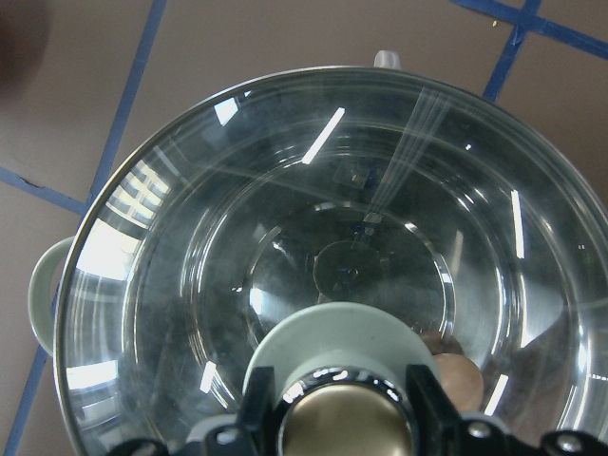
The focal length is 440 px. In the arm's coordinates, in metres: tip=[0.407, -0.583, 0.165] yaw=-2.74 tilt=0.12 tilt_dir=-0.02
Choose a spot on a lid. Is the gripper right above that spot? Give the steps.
Lid: at (383, 189)
Spot straight below the gripper: (339, 390)
Error right in the picture ≈ 0.022 m
Error up in the picture ≈ 0.077 m
Picture right, in the arm's axes = (cos(yaw), sin(yaw)) = (cos(-2.74), sin(-2.74)) = (-0.920, -0.391)
Picture up, in the arm's axes = (-sin(yaw), cos(yaw)) = (0.391, -0.920)
Move = error right × picture right + error up × picture up = 0.022 × (-0.920, -0.391) + 0.077 × (0.391, -0.920) = (0.010, -0.079) m
New position = tip + move = (0.407, -0.583) + (0.010, -0.079) = (0.417, -0.662) m
Length of the move = √(0.010² + (-0.079)²) = 0.080 m
Lined up (within 0.02 m)? 0.080 ≥ 0.02, so no
